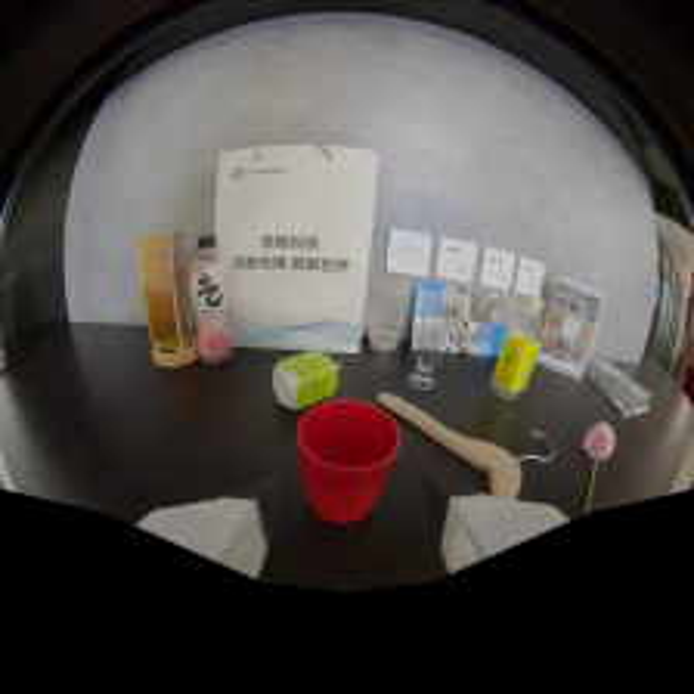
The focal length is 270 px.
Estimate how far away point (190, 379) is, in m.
0.37
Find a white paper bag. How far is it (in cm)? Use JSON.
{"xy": [295, 233], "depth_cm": 38.8}
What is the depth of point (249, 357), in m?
0.45
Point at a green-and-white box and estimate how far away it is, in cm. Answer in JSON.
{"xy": [305, 379], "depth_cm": 31.6}
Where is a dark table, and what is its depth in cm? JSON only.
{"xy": [125, 419], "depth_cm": 25.9}
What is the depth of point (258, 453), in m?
0.26
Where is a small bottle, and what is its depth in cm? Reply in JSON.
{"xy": [209, 308], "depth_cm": 37.4}
